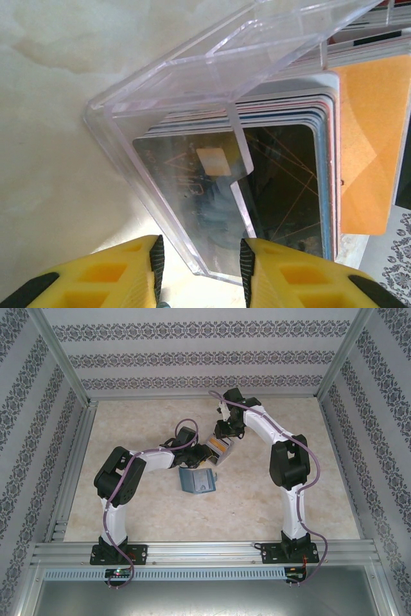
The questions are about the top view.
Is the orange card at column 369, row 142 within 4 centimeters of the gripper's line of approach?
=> Nope
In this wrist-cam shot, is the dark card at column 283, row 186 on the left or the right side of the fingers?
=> Right
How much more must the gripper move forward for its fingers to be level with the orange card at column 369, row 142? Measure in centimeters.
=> 1.3 centimeters
